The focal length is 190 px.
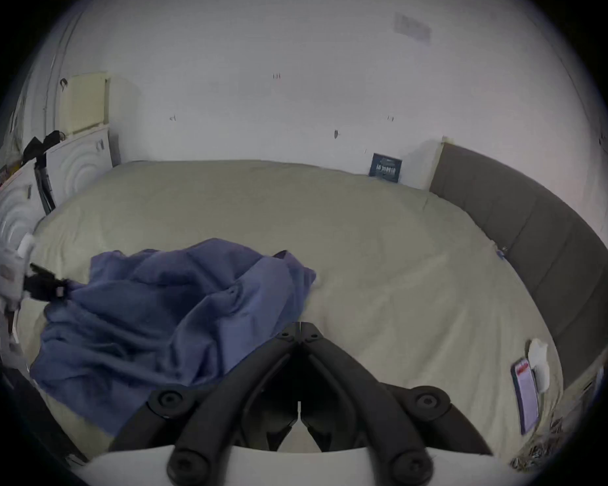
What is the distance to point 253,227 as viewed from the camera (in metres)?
0.367

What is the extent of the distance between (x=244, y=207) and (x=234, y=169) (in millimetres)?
388

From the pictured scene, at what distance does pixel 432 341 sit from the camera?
7.83 inches

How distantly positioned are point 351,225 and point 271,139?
0.728 meters

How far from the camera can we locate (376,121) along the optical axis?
78.1cm

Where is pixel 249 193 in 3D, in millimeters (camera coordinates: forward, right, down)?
(502, -153, -139)

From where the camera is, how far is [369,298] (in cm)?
25.7

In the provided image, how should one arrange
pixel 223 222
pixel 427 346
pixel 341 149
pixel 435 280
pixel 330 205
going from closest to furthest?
1. pixel 427 346
2. pixel 435 280
3. pixel 223 222
4. pixel 330 205
5. pixel 341 149

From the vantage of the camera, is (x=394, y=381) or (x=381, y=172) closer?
(x=394, y=381)

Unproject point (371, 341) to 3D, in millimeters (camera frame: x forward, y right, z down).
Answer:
(203, 84, 123)

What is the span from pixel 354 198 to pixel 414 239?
0.236 metres

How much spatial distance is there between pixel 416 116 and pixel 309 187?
77.1cm

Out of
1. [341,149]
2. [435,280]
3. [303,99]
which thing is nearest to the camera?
[435,280]

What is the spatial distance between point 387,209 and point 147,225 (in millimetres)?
639

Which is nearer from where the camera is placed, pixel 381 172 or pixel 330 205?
pixel 330 205

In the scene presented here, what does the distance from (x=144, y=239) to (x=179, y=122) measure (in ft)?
3.172

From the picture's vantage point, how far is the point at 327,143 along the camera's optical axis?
873mm

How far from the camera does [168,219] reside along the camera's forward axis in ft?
1.156

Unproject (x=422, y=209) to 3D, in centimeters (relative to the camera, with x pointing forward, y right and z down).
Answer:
(56.6, 41.6, -11.7)

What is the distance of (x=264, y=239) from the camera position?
13.41 inches

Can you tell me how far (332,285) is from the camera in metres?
0.272

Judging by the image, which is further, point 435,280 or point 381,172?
point 381,172

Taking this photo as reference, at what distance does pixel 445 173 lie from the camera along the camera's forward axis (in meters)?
0.723
